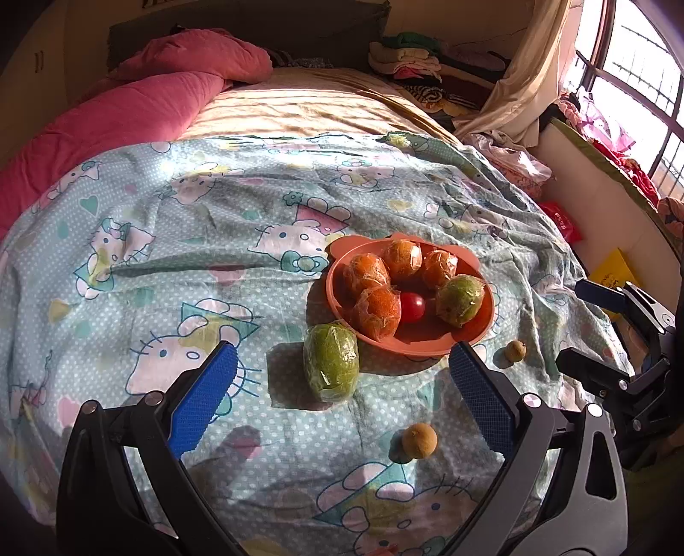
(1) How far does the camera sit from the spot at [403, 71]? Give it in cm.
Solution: 117.0
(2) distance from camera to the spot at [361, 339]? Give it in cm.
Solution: 19.0
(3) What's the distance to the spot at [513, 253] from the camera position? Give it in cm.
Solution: 28.3
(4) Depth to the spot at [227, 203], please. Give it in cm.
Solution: 27.7
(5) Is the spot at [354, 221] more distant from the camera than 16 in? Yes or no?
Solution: no
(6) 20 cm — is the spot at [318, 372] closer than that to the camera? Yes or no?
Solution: yes
